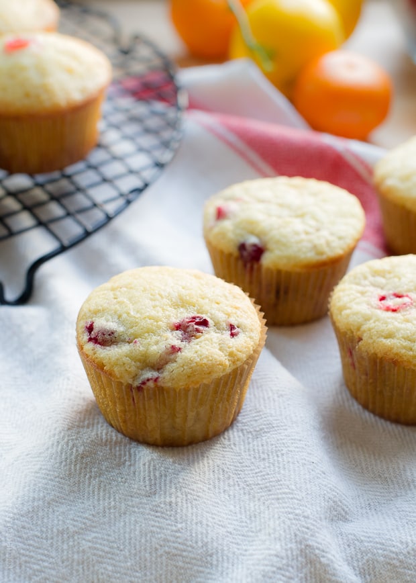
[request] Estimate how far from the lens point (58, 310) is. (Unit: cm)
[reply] 45.5
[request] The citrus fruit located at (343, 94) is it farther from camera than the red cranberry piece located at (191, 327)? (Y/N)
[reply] Y
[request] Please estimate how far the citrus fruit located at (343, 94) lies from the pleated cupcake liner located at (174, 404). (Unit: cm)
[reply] 25.7
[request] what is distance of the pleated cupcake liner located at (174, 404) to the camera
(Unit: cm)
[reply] 38.6
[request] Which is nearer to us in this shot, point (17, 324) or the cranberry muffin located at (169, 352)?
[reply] cranberry muffin located at (169, 352)
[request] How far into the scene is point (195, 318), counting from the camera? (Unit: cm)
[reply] 39.3
